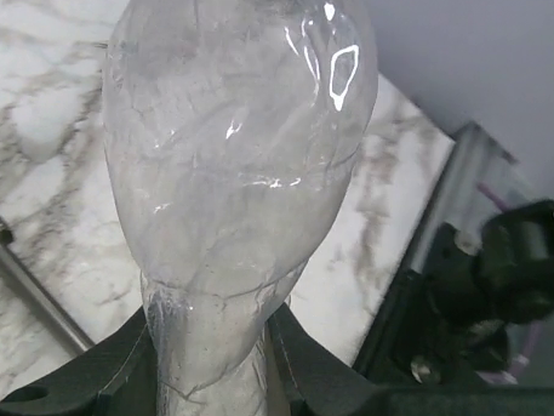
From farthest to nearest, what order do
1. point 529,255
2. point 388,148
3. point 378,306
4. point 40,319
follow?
point 388,148, point 378,306, point 529,255, point 40,319

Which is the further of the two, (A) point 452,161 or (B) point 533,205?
(A) point 452,161

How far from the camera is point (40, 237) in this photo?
13.01 inches

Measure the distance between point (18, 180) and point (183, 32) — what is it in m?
0.298

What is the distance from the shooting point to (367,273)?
0.484 m

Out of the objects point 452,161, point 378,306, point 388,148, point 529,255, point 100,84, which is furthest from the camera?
point 452,161

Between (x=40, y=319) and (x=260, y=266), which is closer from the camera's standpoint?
(x=260, y=266)

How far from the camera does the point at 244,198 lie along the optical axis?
10.1 cm

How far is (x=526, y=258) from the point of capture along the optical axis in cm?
39.0

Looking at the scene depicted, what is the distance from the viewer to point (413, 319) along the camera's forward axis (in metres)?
0.474

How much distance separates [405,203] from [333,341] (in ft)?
0.707

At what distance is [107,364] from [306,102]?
65 mm

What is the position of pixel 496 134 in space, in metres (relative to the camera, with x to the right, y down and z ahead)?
(0.305, -0.102, 0.696)

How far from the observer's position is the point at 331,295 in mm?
447

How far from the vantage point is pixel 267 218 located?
4.10 inches

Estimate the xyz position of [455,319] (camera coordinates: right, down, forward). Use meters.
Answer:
(0.174, 0.110, 0.471)

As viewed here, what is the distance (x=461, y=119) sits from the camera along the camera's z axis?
703mm

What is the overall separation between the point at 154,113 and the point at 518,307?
39.0cm

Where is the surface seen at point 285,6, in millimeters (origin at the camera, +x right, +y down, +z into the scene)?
(2, -41, 100)

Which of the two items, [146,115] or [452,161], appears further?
[452,161]

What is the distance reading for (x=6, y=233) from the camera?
0.297m

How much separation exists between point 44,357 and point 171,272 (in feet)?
0.804

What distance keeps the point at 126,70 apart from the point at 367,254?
0.425 meters
